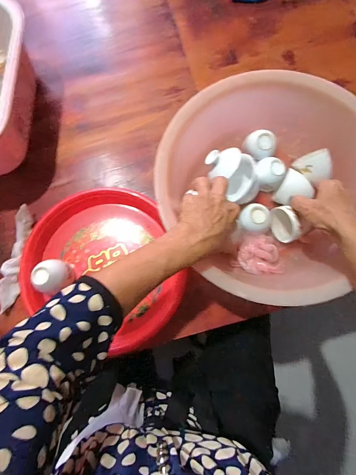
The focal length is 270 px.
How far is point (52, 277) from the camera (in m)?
0.40
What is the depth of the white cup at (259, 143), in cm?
44.7
